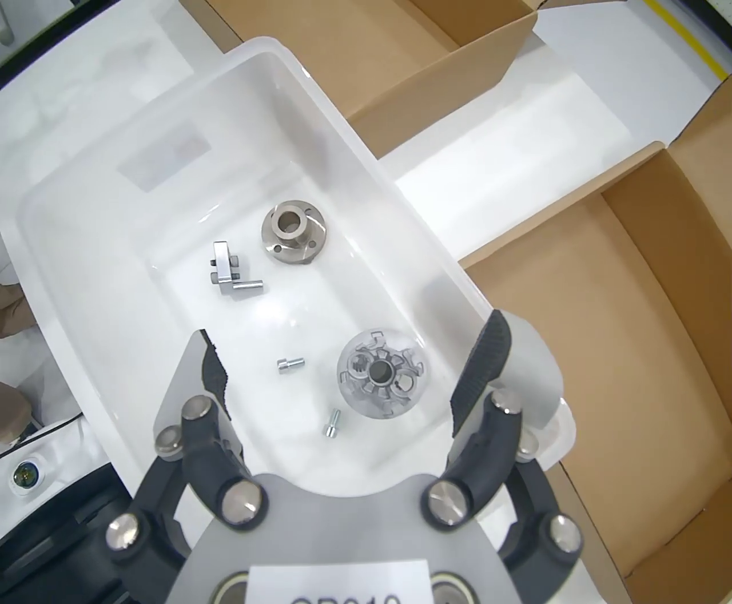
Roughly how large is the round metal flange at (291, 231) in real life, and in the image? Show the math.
Actual size ≈ 5.6 cm
Edges: (261, 231), (326, 231)
Apparent size = 326 - 261 = 65 px
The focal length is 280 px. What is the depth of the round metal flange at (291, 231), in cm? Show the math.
Distance = focal length * actual size / apparent size = 280 * 5.6 / 65 = 24.1 cm
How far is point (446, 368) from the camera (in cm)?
22.4
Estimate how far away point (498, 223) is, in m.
0.248
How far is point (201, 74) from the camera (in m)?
0.166
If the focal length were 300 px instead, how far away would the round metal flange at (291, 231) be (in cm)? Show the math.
Distance = focal length * actual size / apparent size = 300 * 5.6 / 65 = 25.8 cm
